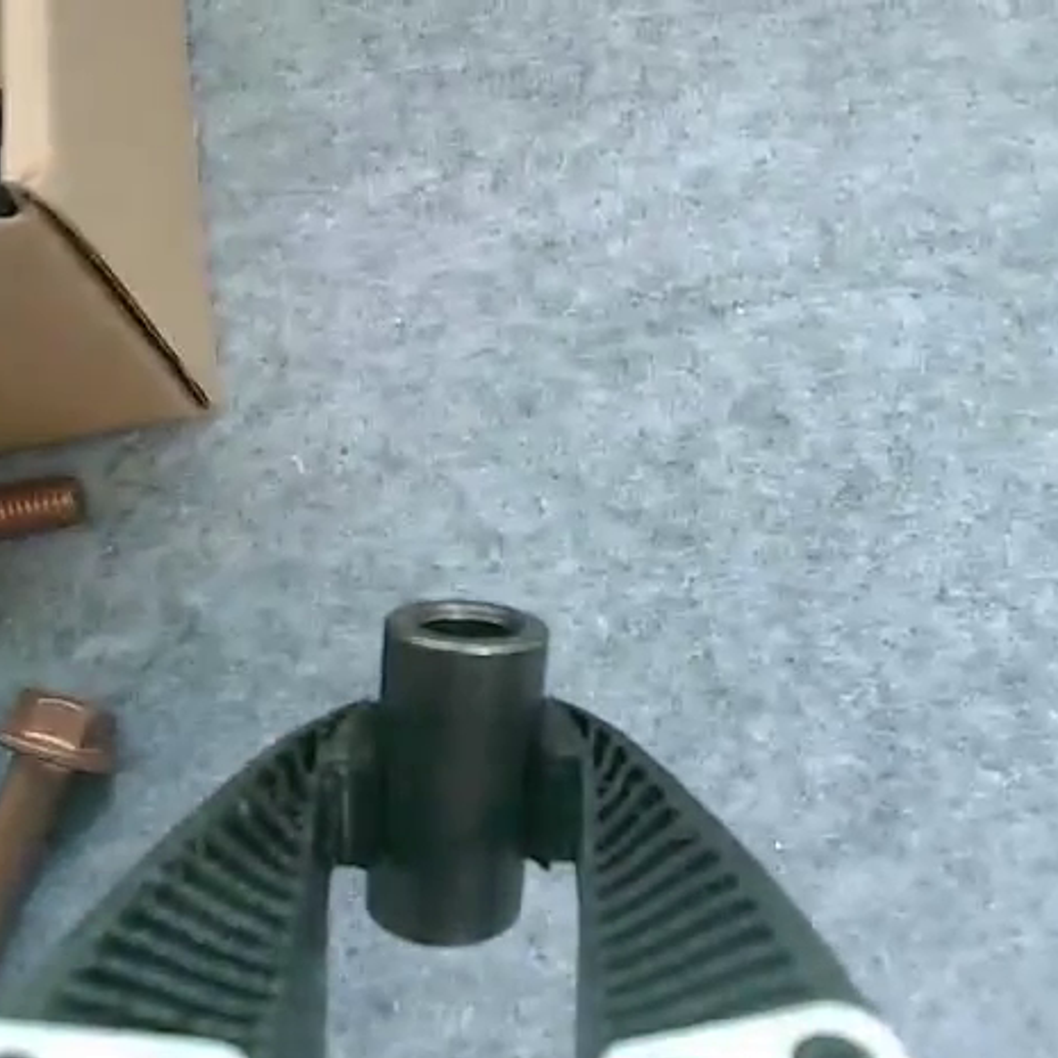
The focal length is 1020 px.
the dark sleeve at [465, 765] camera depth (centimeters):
11
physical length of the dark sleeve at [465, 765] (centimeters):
4
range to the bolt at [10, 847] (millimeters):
161
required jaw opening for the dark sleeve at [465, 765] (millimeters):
17
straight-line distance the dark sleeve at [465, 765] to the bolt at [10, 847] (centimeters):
9
